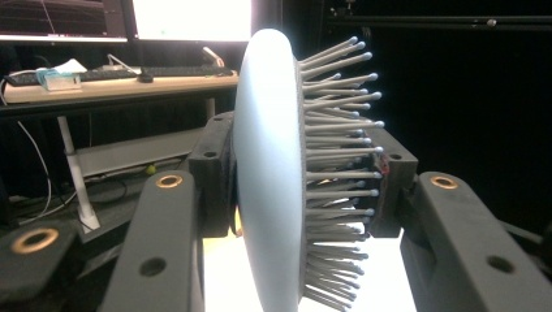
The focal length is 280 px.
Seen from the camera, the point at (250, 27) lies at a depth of 1.635 meters.
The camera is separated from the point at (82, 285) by 0.063 meters.
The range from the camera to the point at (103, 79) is 1.185 meters.
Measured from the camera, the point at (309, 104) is 0.105 meters away.
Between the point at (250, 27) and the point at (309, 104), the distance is 1.702 meters.
